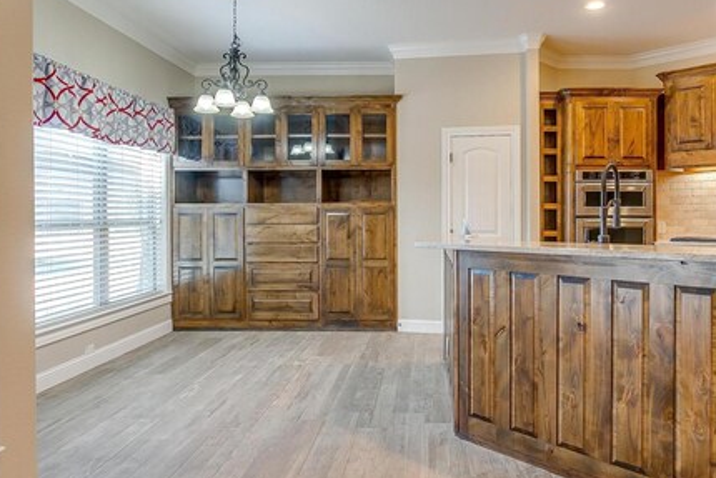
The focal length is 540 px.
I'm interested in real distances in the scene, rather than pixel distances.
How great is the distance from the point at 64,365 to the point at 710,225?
19.0 ft

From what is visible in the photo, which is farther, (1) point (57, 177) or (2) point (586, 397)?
(1) point (57, 177)

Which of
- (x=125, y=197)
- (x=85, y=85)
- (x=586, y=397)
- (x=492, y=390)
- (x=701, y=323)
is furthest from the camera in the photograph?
(x=125, y=197)

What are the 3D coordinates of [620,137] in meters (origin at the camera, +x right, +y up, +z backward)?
(2.60, 1.01, -5.09)

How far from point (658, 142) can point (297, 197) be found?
3.92 metres

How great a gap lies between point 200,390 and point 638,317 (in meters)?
2.96

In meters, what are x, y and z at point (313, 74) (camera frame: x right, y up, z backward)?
(-0.48, 1.87, -6.24)

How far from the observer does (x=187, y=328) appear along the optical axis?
5.98 metres

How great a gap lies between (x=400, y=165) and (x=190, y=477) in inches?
148

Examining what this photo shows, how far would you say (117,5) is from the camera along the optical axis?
470 cm

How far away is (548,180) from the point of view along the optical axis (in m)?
5.38

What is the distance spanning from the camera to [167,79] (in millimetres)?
5938

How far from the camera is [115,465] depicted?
2.77 meters

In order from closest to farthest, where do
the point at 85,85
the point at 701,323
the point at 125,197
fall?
the point at 701,323, the point at 85,85, the point at 125,197

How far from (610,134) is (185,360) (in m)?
4.43

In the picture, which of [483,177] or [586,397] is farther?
[483,177]

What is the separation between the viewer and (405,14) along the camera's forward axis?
4600 mm

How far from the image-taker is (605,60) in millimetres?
5524

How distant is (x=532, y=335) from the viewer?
8.21 feet

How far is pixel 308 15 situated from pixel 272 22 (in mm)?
402

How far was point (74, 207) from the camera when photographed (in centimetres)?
453

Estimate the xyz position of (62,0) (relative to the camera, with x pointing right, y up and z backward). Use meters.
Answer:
(-2.14, 1.75, -4.28)
